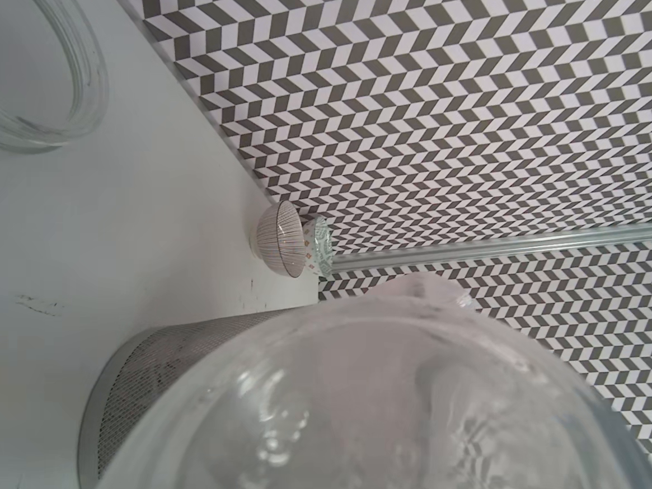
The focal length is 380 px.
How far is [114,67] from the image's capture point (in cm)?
39.3

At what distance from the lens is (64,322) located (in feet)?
0.99

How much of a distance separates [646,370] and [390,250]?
1.836 feet

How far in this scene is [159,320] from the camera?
40.4 centimetres

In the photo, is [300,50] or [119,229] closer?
[119,229]

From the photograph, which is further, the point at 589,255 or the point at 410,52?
the point at 589,255

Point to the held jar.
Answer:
(374, 441)

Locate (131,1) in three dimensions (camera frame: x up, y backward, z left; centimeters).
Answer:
(20.8, -38.1, 17.7)

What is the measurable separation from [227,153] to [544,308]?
700mm

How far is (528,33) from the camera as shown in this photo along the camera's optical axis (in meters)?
0.40

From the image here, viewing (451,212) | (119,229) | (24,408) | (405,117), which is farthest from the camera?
(451,212)

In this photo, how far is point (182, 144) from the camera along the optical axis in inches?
18.66

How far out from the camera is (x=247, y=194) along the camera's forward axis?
61.1cm

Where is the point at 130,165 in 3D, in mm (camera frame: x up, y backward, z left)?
(70, -397, 191)

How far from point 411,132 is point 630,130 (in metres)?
0.32

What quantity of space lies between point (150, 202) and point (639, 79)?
0.59 meters

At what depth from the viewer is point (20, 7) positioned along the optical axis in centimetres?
31.2

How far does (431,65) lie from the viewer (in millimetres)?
436
